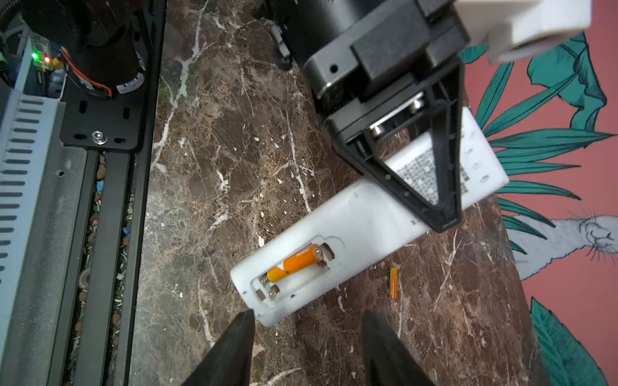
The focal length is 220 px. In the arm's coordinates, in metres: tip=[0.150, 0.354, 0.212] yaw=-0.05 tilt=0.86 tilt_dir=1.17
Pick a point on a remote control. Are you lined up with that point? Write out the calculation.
Remote control: pixel (354, 227)
Spot straight below the gripper: (269, 306)
Gap right in the picture: about 0.040 m
Gap up in the picture: about 0.045 m
Picture right, in the arm's axes = (cos(yaw), sin(yaw)) = (cos(-0.05), sin(-0.05)) = (0.999, -0.050)
Picture up, in the arm's axes = (-sin(yaw), cos(yaw)) = (0.050, 0.999)
Move = gap right * picture right + gap up * picture up = 0.040 * (0.999, -0.050) + 0.045 * (0.050, 0.999) = (0.042, 0.043) m
Goal = tip + move = (0.150, 0.354) + (0.042, 0.043) = (0.192, 0.397) m
Length of the move = sqrt(0.042^2 + 0.043^2) = 0.060 m
Lined up (within 0.02 m)? 0.060 >= 0.02, so no
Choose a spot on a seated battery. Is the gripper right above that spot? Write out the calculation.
Seated battery: pixel (294, 262)
Spot straight below the gripper: (269, 306)
Gap right in the picture: about 0.010 m
Gap up in the picture: about 0.027 m
Picture right, in the arm's axes = (cos(yaw), sin(yaw)) = (cos(-0.05), sin(-0.05)) = (0.999, -0.050)
Picture up, in the arm's axes = (-sin(yaw), cos(yaw)) = (0.050, 0.999)
Move = gap right * picture right + gap up * picture up = 0.010 * (0.999, -0.050) + 0.027 * (0.050, 0.999) = (0.011, 0.026) m
Goal = tip + move = (0.150, 0.354) + (0.011, 0.026) = (0.161, 0.380) m
Length of the move = sqrt(0.011^2 + 0.026^2) = 0.028 m
Lined up (within 0.02 m)? 0.028 >= 0.02, so no
